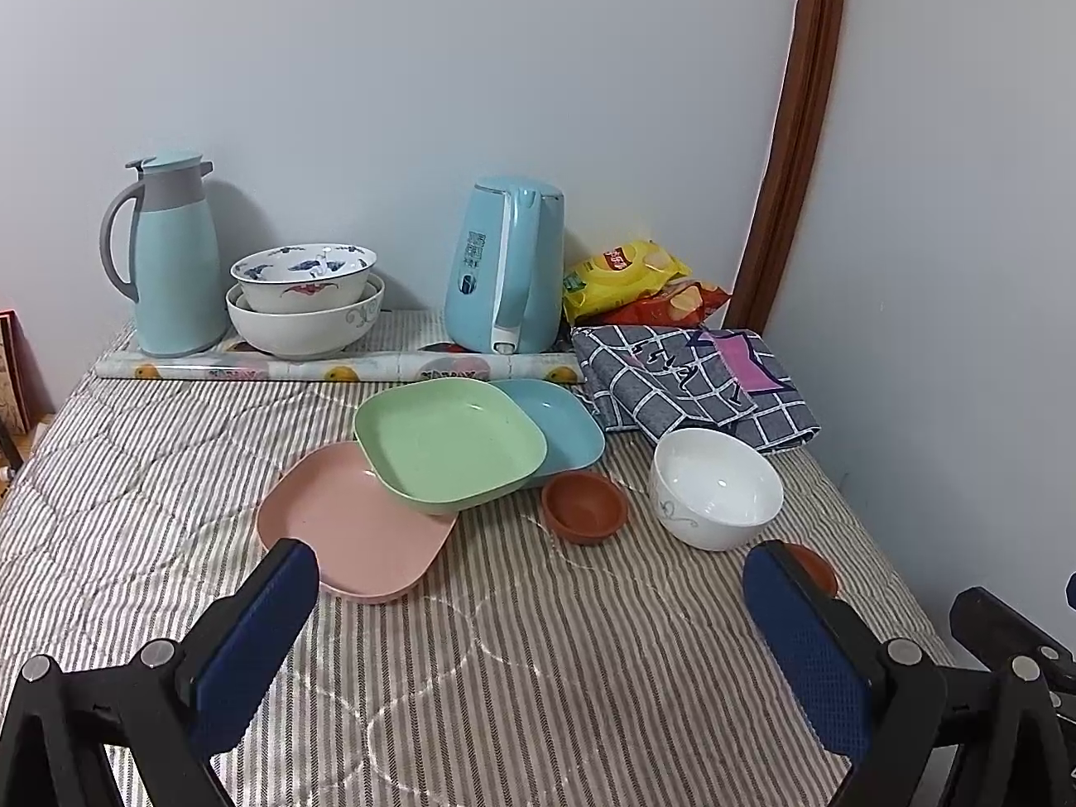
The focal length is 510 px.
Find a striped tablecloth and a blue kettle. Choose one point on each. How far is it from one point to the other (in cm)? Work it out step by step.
Striped tablecloth: at (500, 693), depth ≈ 28.5 cm
Blue kettle: at (508, 266), depth ≈ 49.9 cm
Gap across the image ≈ 32.0 cm
Depth gap = 49.9 − 28.5 = 21.4 cm
Distance = √(gap across the image² + depth gap²) = √(32.0² + 21.4²) = 38.5 cm
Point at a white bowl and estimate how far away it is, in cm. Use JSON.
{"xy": [715, 486], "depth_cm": 44.7}
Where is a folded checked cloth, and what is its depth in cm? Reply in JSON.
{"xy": [694, 386], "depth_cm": 56.1}
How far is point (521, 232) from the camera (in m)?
0.493
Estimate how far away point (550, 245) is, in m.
0.569
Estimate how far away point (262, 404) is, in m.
0.480
